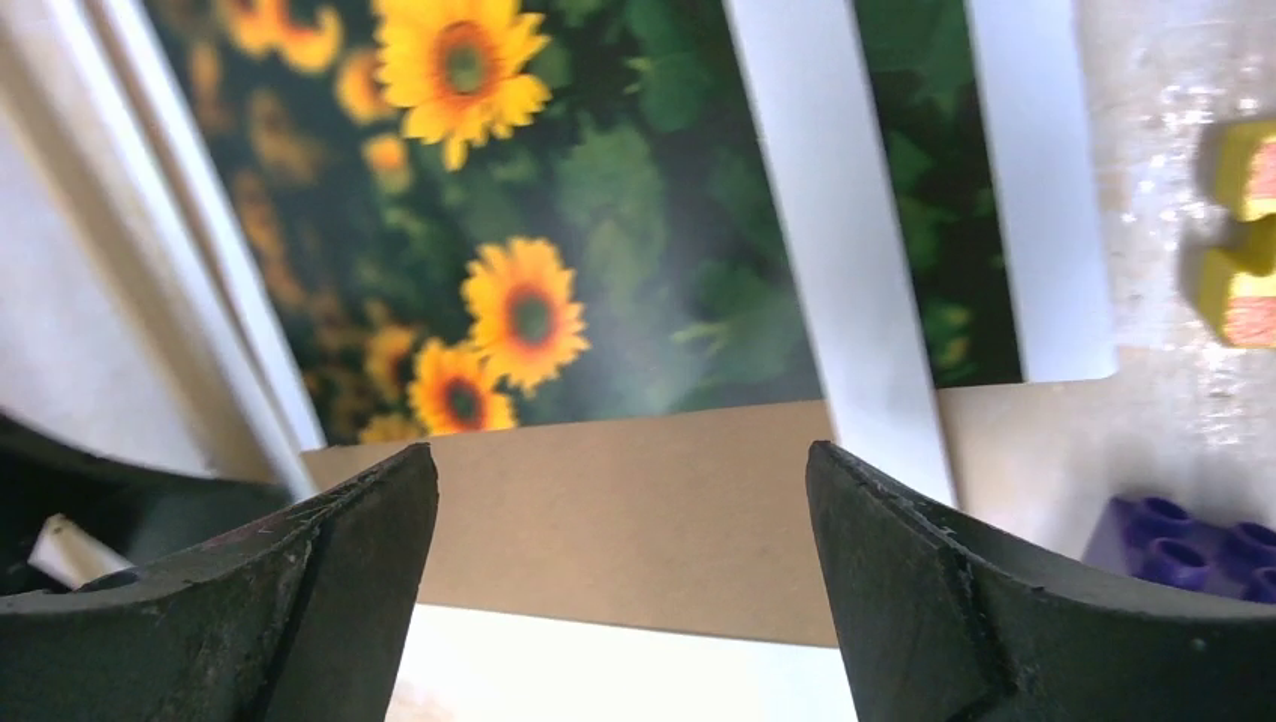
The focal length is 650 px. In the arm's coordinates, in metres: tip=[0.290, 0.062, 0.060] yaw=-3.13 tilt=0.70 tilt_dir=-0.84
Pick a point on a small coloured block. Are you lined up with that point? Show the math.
Small coloured block: at (1246, 154)
Where the gripper would land if lowered vertically: (703, 386)
Gap right in the image ≈ 0.102 m
Gap up in the image ≈ 0.068 m
Image right, in the arm's axes = (cos(yaw), sin(yaw)) = (cos(-3.13), sin(-3.13)) = (-1.000, -0.012)
Image up, in the arm's axes = (-sin(yaw), cos(yaw)) = (0.012, -1.000)
Move = gap right * image right + gap up * image up = 0.102 * (-1.000, -0.012) + 0.068 * (0.012, -1.000) = (-0.101, -0.069) m
Goal = tip + move = (0.290, 0.062) + (-0.101, -0.069) = (0.189, -0.007) m
Length of the move = sqrt((-0.101)^2 + (-0.069)^2) = 0.122 m
Lined up (within 0.02 m)? 0.122 >= 0.02, so no
